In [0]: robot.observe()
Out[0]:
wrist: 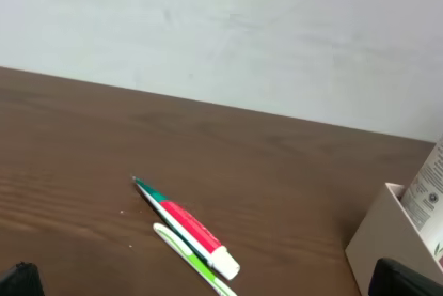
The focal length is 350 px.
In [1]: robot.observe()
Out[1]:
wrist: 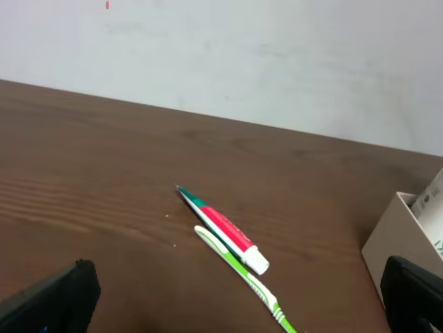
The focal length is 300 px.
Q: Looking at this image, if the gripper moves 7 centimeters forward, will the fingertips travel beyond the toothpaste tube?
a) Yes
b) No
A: b) No
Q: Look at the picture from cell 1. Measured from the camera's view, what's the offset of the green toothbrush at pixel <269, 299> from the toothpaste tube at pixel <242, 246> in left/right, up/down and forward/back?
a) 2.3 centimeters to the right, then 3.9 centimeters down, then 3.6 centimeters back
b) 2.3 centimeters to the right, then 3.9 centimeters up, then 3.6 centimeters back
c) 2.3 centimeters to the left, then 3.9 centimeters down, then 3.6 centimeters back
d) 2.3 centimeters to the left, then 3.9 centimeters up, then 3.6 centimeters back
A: a) 2.3 centimeters to the right, then 3.9 centimeters down, then 3.6 centimeters back
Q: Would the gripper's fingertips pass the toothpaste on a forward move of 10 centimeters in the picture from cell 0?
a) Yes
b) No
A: b) No
